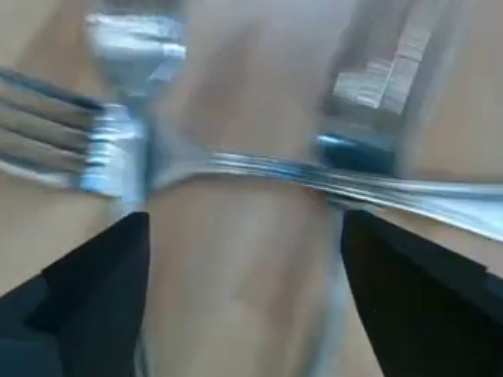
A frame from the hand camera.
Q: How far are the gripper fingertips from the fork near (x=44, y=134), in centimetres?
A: Approximately 7.3 cm.
